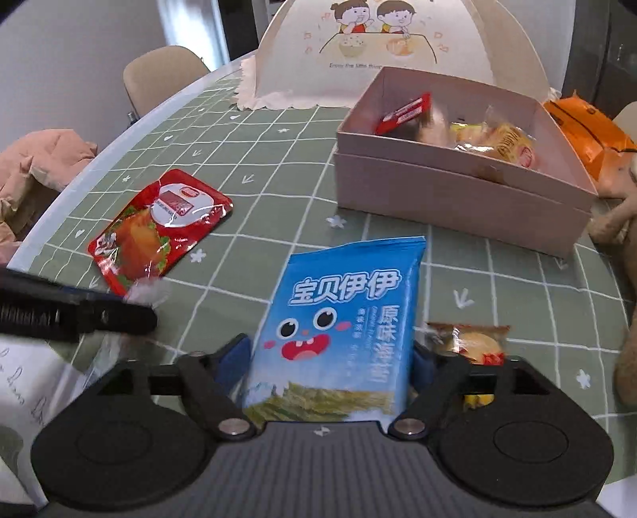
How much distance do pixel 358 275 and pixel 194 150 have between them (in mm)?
305

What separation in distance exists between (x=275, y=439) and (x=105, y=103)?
2418 mm

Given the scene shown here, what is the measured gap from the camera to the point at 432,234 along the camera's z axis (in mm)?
212

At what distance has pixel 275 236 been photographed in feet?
0.732

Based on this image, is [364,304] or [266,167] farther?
[266,167]

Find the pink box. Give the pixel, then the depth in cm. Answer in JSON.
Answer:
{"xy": [458, 191], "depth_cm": 18.5}

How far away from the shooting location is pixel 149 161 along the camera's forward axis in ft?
1.116

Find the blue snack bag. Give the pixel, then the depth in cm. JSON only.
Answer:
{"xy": [339, 330], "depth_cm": 12.7}

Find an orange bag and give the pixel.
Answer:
[585, 132]

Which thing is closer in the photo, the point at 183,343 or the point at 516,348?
the point at 516,348

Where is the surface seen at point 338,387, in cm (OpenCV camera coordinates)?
(0.7, 4.7, 11.0)

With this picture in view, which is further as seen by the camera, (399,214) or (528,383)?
(399,214)

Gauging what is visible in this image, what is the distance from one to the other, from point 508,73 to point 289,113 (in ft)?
1.477

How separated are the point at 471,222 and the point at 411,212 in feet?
0.155

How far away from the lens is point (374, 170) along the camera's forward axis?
7.77 inches

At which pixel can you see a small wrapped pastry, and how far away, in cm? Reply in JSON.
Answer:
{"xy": [469, 341], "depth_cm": 13.7}

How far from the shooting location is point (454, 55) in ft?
0.984

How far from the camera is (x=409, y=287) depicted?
12.8cm

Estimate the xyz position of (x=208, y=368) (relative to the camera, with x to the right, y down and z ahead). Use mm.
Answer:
(-38, 34, 90)

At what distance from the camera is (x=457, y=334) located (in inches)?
5.53

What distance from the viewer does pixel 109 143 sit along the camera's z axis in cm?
161.6
